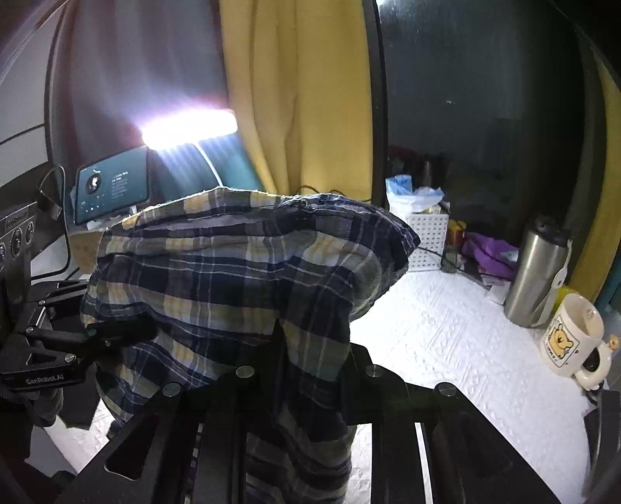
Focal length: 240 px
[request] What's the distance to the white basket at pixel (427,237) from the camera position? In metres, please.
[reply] Around 0.382 m
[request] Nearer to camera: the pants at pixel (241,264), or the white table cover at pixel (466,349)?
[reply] The pants
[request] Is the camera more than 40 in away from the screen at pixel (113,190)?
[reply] No
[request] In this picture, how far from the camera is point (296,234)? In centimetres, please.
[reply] Around 12.0 cm
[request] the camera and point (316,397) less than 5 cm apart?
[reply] No
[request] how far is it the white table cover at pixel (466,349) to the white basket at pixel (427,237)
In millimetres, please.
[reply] Around 205 mm
